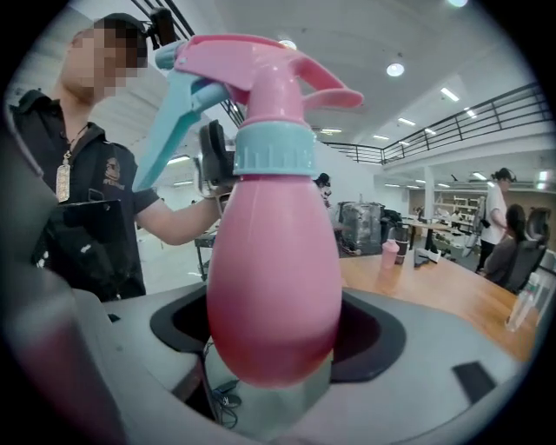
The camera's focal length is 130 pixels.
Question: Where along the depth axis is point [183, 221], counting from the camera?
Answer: It's about 30.7 cm away.

